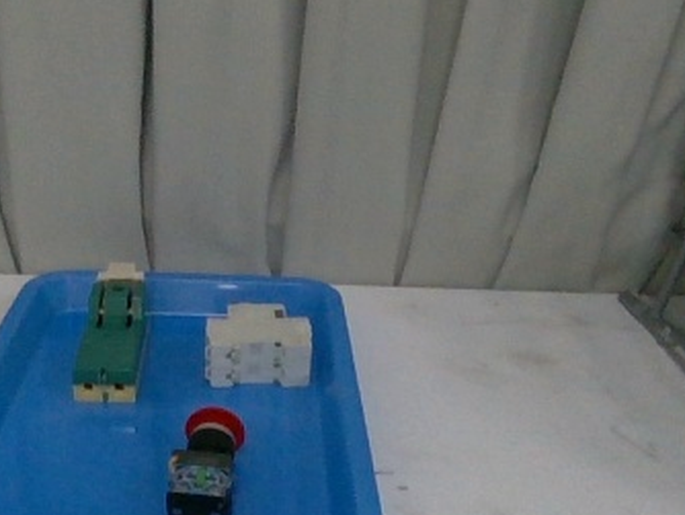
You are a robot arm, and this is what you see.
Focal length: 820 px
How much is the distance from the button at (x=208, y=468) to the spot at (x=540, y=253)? 40.8cm
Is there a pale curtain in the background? Yes, a pale grey curtain hangs behind the table.
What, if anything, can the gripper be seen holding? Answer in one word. Nothing
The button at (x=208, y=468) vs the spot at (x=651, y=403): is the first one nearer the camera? yes
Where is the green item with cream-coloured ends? It is in the blue tray, to the left of the white block-shaped device.
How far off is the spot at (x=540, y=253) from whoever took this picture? 75.2cm
